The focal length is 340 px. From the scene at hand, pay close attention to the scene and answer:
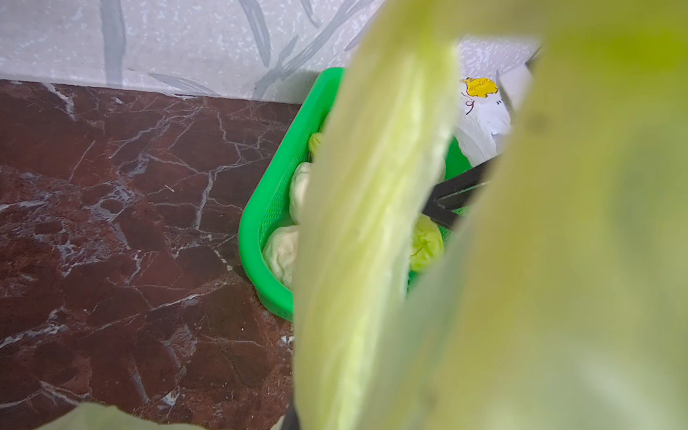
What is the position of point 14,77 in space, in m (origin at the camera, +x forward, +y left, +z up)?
(0.356, 0.381, 0.148)

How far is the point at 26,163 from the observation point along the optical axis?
1.033ft

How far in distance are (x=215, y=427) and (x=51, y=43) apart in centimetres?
44.1

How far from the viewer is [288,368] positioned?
327 millimetres

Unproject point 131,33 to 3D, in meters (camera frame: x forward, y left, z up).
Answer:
(0.400, 0.270, 0.216)

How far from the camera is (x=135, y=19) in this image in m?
0.390

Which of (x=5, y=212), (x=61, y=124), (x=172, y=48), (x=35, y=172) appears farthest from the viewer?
(x=172, y=48)

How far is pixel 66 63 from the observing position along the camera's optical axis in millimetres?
393

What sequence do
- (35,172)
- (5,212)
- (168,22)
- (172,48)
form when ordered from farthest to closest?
(172,48)
(168,22)
(35,172)
(5,212)

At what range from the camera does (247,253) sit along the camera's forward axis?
0.264 meters

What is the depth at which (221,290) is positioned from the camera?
13.30 inches

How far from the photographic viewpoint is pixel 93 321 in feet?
0.900

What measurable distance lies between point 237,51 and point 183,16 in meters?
0.085

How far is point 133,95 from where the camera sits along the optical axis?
1.370 feet

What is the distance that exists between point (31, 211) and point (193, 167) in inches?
6.24

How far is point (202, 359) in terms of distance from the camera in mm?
298

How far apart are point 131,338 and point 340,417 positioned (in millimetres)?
281

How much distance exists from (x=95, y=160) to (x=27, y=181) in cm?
6.1

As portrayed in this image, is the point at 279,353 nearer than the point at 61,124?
Yes

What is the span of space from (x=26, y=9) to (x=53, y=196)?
0.679 ft

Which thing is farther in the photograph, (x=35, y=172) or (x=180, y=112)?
(x=180, y=112)

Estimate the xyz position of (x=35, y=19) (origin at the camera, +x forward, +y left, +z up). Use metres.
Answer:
(0.347, 0.349, 0.207)

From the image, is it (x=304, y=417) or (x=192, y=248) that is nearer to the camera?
(x=304, y=417)
